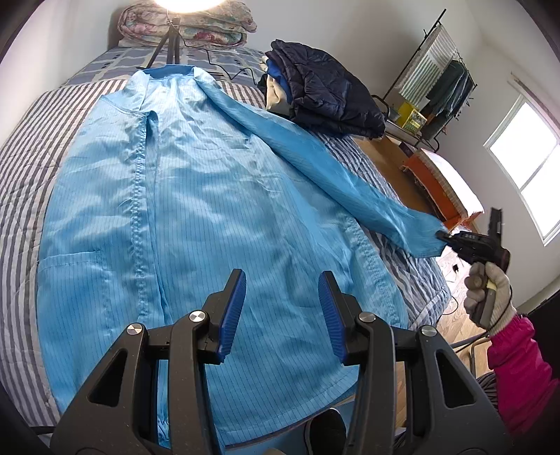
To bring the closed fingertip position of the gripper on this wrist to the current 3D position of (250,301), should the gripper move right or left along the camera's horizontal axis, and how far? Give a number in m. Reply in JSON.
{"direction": "left", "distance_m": 0.031}

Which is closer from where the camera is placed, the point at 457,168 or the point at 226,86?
the point at 226,86

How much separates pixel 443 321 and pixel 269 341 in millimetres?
1487

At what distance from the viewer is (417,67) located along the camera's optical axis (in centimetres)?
139.1

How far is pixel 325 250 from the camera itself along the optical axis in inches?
11.62

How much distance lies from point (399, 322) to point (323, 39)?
198.9cm

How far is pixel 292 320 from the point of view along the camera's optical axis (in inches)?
8.87

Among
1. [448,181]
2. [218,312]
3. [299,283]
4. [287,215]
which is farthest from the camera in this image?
[448,181]

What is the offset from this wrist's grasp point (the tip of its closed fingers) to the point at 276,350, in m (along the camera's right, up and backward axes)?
(-0.003, -0.097, -0.068)

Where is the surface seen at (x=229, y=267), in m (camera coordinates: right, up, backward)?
(-0.056, -0.049, -0.232)

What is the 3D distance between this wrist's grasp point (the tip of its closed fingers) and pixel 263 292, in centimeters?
11.1

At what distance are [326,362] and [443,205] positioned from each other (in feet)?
5.874

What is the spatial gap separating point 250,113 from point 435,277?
54.2 cm

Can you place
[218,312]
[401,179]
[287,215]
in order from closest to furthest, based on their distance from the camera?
[218,312]
[287,215]
[401,179]

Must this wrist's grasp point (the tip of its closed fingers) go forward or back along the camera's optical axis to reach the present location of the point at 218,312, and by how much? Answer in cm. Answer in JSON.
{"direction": "back", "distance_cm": 4.9}

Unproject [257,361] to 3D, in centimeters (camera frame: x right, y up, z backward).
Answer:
(-2.3, -13.7, -18.5)

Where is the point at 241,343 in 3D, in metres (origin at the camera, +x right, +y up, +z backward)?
(-0.038, -0.120, -0.190)

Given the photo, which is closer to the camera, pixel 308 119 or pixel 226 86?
pixel 308 119

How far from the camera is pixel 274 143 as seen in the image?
0.387 meters

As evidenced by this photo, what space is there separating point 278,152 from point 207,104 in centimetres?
19.9

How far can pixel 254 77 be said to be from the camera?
74.0 cm

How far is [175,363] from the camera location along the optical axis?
0.167 feet

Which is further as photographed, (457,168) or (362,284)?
(457,168)

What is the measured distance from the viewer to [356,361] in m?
0.064

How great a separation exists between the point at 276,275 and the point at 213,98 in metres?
0.398

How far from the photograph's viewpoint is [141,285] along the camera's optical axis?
178 millimetres

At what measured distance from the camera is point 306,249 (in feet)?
0.936
